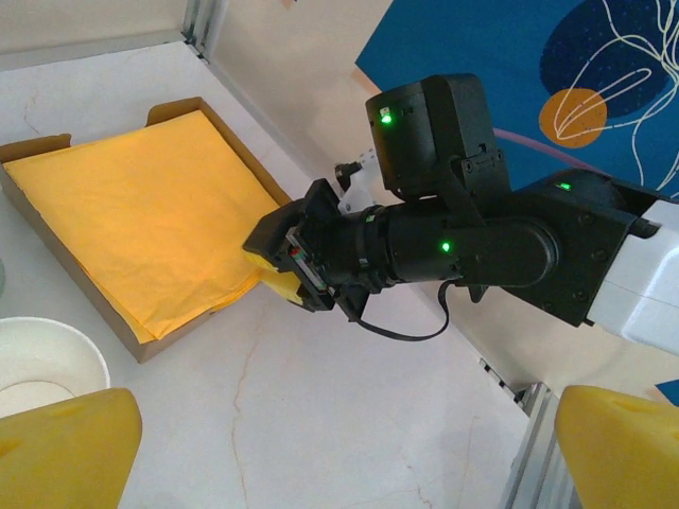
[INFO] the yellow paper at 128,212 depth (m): 0.38
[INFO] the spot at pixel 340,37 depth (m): 0.52
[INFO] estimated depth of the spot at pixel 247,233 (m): 0.43
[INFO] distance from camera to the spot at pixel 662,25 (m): 0.35
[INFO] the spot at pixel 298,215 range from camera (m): 0.31
